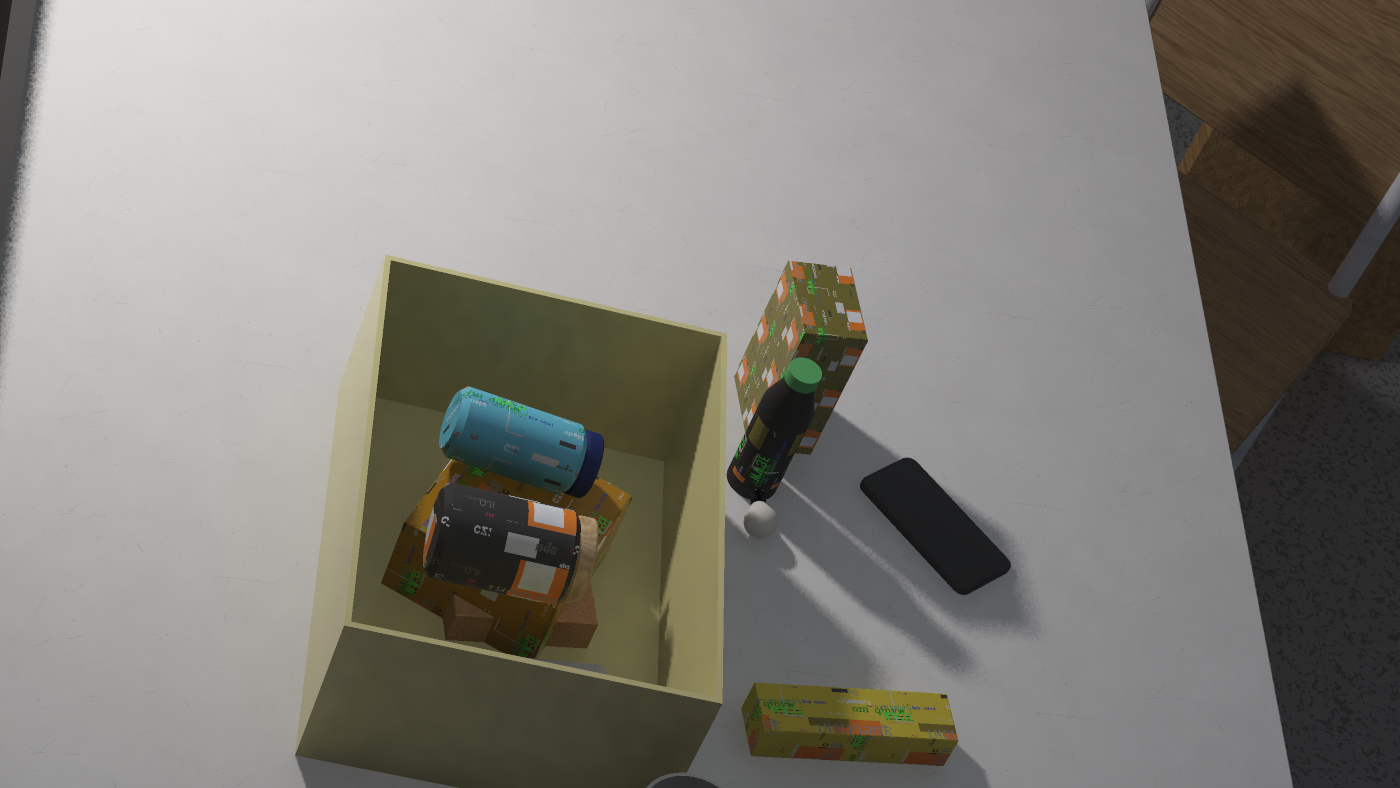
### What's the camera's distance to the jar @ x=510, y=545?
269 cm

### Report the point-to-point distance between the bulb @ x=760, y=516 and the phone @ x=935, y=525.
18 cm

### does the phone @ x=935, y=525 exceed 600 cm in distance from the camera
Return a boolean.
false

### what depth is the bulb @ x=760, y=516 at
297 cm

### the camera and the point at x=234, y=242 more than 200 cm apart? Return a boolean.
true

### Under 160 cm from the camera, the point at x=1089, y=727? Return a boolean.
false

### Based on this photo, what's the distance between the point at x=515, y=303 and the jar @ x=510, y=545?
27 cm

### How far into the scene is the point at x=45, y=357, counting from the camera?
288 cm

